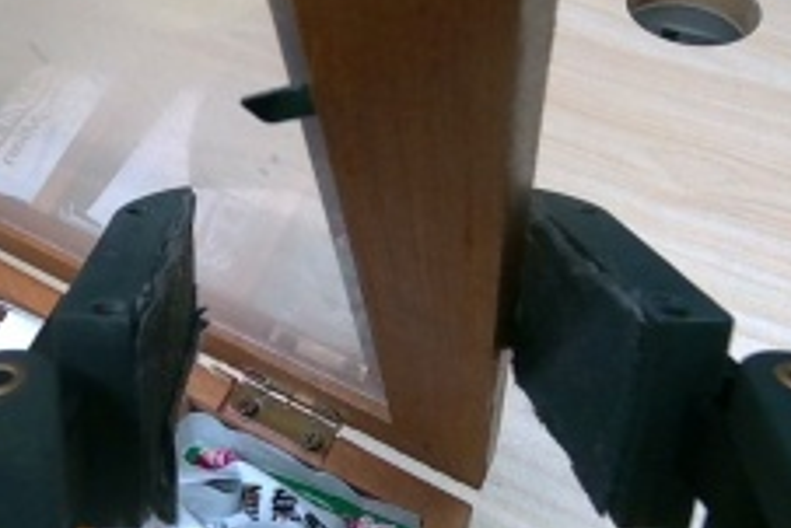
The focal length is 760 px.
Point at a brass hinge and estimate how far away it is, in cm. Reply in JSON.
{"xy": [299, 421], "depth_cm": 16.0}
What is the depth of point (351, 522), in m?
0.15
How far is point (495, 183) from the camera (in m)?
0.07
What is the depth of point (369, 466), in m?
0.15
